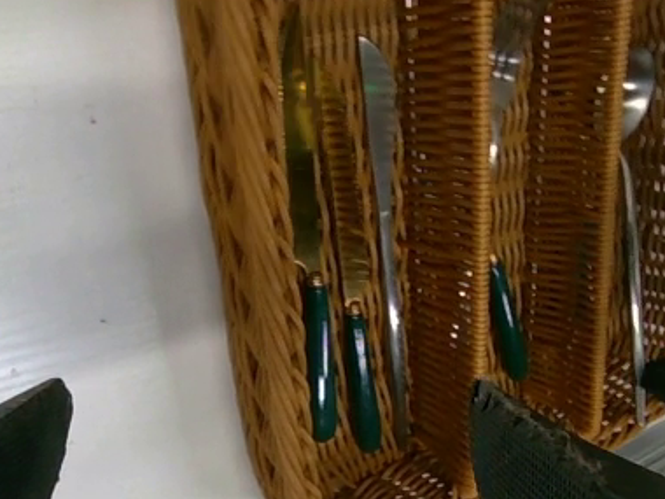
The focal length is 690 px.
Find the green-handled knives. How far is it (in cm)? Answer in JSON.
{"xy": [319, 363], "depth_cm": 31.7}
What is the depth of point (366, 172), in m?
0.310
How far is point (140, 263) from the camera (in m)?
0.275
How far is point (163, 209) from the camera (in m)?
0.273
